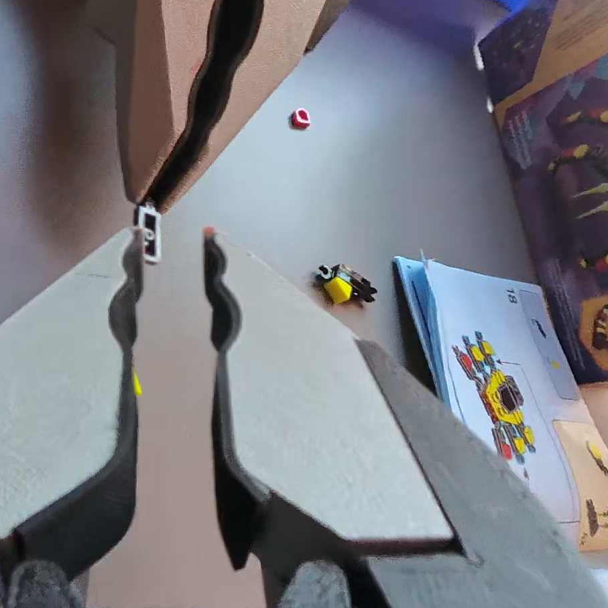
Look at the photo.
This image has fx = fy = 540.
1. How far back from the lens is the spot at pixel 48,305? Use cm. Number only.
9.4
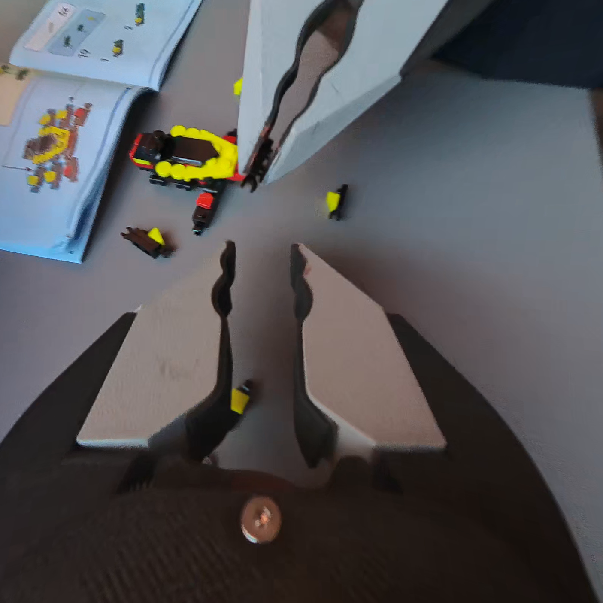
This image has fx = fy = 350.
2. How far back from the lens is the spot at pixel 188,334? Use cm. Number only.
8.6
